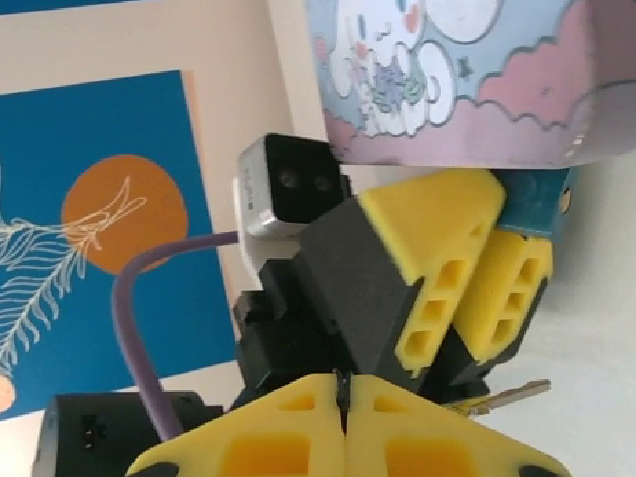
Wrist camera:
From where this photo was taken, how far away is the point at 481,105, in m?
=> 0.112
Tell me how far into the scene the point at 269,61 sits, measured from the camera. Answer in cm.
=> 77.4
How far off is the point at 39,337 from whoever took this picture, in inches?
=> 28.0
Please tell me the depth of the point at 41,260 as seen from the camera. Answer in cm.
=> 71.3
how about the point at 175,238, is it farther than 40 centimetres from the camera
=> yes
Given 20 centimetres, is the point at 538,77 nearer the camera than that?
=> yes
